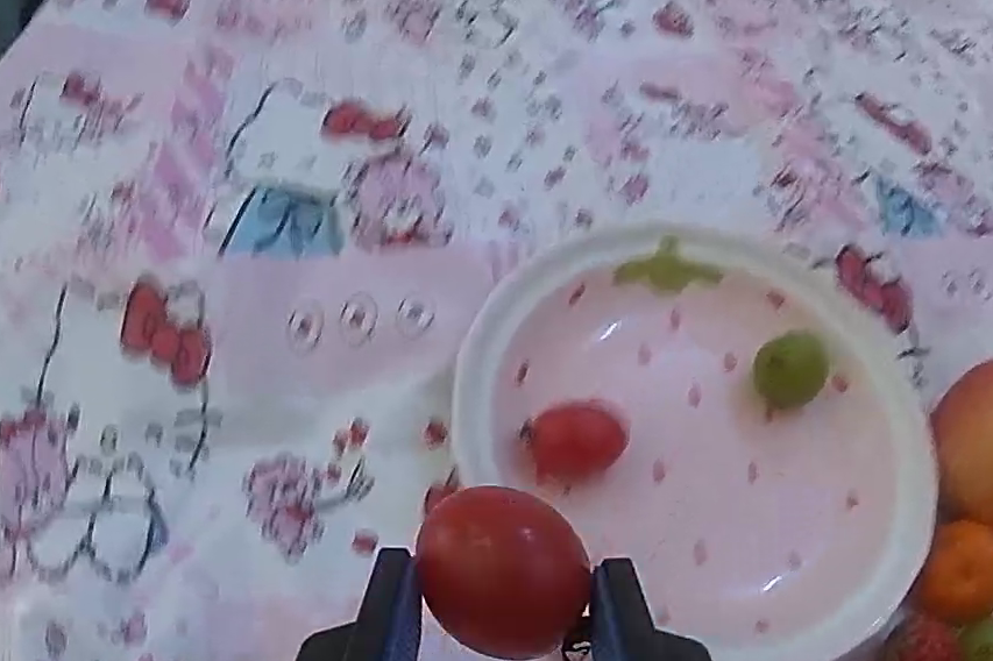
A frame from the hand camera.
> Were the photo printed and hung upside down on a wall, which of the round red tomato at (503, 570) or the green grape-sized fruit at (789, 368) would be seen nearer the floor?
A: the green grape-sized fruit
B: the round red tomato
A
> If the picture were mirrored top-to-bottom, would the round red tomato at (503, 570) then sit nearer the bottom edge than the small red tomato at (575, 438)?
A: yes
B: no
B
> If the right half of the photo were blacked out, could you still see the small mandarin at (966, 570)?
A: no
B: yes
A
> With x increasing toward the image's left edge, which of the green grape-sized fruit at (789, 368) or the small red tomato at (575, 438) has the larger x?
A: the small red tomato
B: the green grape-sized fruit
A
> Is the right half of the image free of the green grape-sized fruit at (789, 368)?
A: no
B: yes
A
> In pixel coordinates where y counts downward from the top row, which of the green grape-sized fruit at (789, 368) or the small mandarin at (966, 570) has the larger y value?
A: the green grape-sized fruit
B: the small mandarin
B
